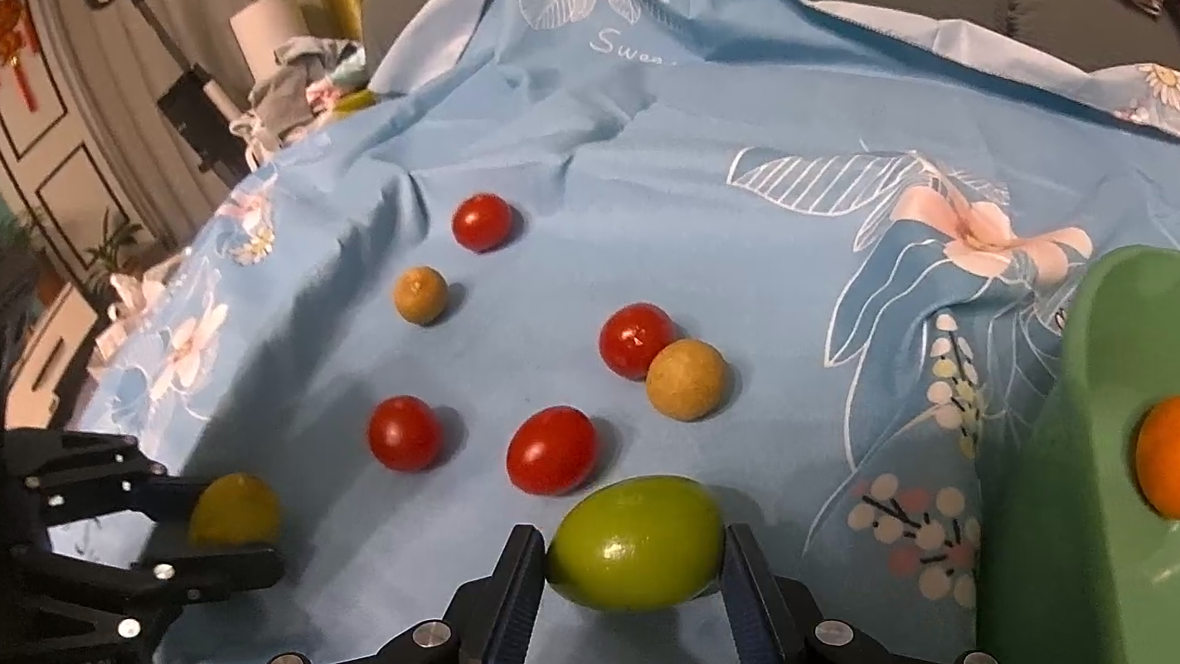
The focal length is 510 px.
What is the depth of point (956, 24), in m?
0.296
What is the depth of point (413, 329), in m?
0.224
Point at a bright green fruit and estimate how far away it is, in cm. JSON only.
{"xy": [637, 543], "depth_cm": 10.7}
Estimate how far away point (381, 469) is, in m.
0.178
